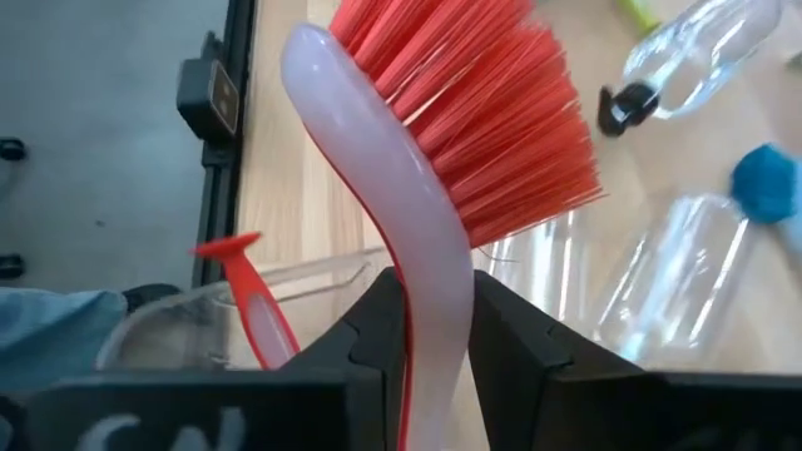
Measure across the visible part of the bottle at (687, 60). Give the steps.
Actual span ~ 7.3 cm
Endpoints: (660, 29), (714, 92)
Span in the image = sqrt((714 - 660)**2 + (92 - 29)**2) = 83 px
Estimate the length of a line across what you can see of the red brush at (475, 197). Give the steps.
Actual span ~ 4.7 cm
Endpoints: (380, 228), (593, 160)
Span in the image = sqrt((593 - 380)**2 + (228 - 160)**2) = 224 px
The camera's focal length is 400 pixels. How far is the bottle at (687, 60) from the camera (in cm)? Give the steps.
Distance = focal length * actual span / span in the image = 400 * 7.3 / 83 = 35.2 cm
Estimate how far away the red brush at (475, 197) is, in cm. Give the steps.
Distance = focal length * actual span / span in the image = 400 * 4.7 / 224 = 8.4 cm
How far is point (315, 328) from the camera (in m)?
0.28
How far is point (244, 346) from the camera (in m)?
0.27
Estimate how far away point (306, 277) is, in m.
0.29
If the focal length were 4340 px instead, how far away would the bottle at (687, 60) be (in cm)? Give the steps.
Distance = focal length * actual span / span in the image = 4340 * 7.3 / 83 = 381.7 cm
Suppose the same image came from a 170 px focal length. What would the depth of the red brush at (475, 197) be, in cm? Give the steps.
Distance = focal length * actual span / span in the image = 170 * 4.7 / 224 = 3.6 cm
